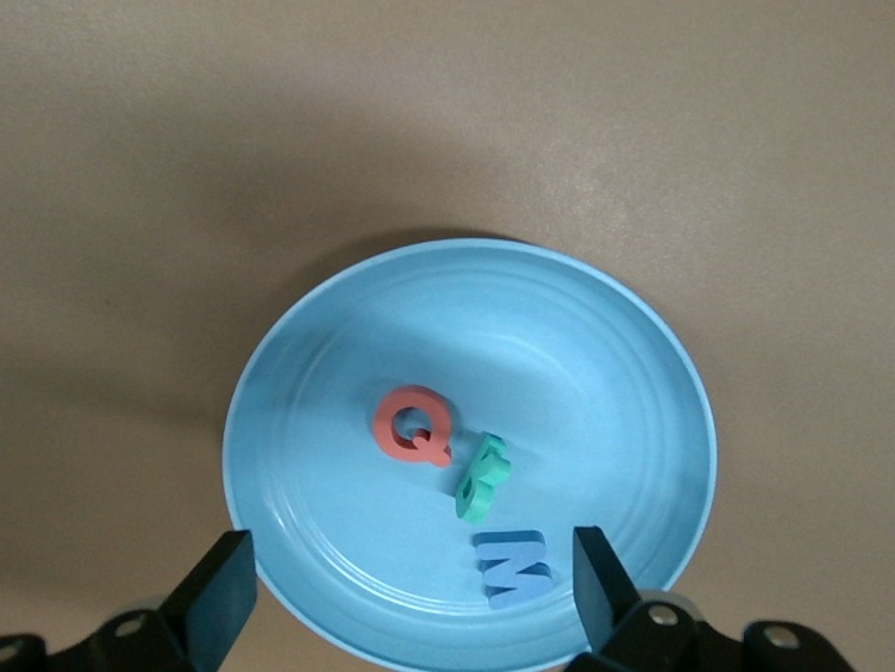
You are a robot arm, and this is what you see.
Q1. Robot: what's my move to the blue plate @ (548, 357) in my own frame, on all axes? I need it in centimeters. A rough figure will do.
A1. right: 5, up: 4 and forward: 6

